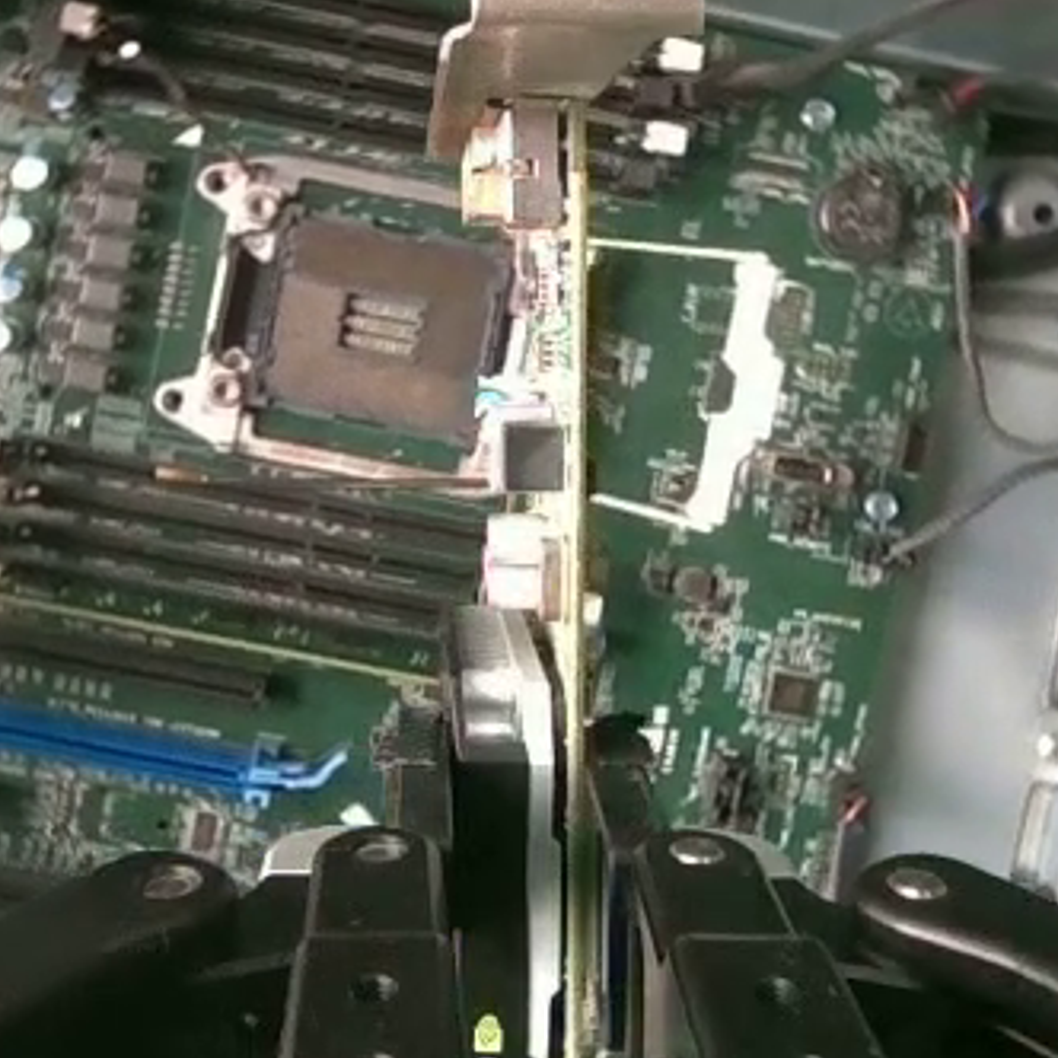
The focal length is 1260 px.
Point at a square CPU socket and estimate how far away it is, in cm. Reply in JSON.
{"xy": [374, 326], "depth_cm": 31.6}
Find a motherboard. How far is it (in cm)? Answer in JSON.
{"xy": [164, 374], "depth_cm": 31.7}
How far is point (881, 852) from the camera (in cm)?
33.9
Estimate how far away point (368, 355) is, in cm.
31.6
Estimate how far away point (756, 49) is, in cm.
31.7
